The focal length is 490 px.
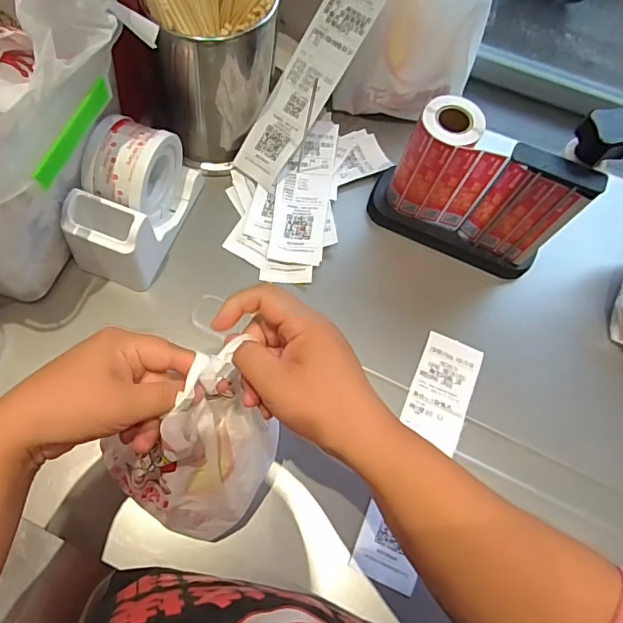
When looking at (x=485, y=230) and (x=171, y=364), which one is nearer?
(x=171, y=364)

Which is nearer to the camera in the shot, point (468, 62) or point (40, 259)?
point (40, 259)

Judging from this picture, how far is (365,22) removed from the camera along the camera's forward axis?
1.624 ft

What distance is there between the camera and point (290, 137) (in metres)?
0.530

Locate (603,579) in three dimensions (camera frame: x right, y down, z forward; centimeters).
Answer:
(14.7, 13.9, 27.5)

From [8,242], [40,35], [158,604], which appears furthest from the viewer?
[8,242]

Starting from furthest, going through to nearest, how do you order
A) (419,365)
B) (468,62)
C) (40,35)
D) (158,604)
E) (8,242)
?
(468,62) → (419,365) → (8,242) → (40,35) → (158,604)

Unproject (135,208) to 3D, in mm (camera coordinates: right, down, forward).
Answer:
(-166, -95, 440)

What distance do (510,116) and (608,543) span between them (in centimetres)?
49.3

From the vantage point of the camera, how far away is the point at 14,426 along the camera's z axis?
24.1 centimetres

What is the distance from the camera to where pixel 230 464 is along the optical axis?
1.171 feet

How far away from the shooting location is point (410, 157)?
48.5 centimetres

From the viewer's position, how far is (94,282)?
1.587 feet

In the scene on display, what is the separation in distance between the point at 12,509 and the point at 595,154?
19.39 inches

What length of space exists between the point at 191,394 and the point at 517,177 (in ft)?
1.119

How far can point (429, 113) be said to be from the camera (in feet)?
1.501

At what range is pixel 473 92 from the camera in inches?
26.63

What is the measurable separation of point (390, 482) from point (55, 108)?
0.342 m

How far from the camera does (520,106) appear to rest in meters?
0.657

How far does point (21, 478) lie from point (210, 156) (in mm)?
408

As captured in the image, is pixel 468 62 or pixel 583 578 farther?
pixel 468 62

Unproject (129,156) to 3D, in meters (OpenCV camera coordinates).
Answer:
(-0.167, -0.141, 0.430)

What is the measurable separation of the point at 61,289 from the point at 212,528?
28.3cm
